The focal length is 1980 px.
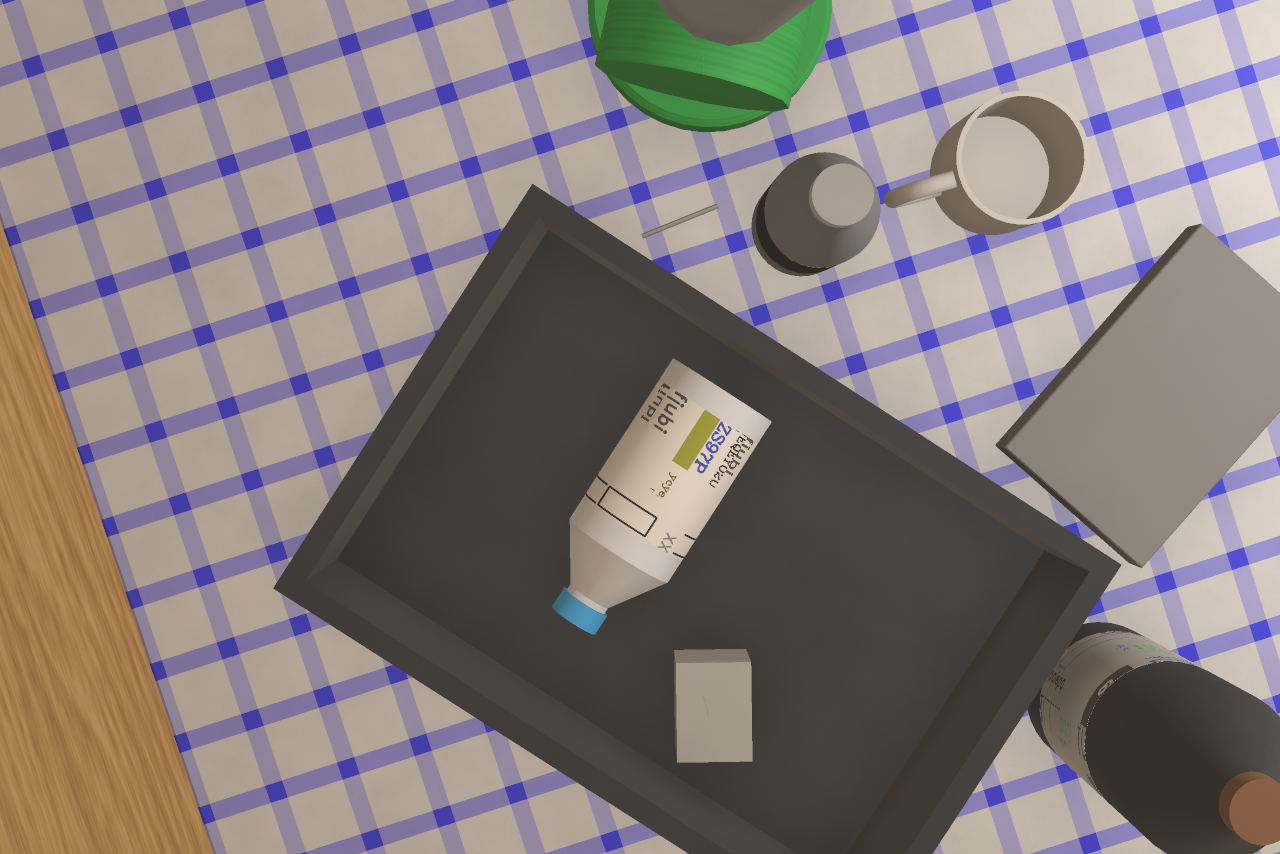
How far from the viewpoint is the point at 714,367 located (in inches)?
46.82

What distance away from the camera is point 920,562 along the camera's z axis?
1.194 m

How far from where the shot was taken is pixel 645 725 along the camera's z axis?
1.196 meters

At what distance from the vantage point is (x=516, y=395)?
1.189 meters

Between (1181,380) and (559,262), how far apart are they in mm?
373

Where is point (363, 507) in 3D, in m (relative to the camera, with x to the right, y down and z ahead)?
(-0.159, 0.046, 1.143)

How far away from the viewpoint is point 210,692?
3.928 feet

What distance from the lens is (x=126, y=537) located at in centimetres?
119.4

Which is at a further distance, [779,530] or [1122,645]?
[779,530]

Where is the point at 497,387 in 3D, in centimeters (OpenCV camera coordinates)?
(-8.5, -2.4, 118.9)

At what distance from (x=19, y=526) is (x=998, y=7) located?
1253 mm

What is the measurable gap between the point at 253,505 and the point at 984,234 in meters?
0.468

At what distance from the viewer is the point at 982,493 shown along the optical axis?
107.5 centimetres

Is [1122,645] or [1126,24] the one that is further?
[1126,24]

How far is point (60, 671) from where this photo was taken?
204.1cm

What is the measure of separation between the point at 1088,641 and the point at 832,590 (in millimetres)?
153

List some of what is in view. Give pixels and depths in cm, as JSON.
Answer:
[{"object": "block", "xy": [713, 705], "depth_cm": 114.4}, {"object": "box", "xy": [1158, 397], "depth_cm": 116.2}]
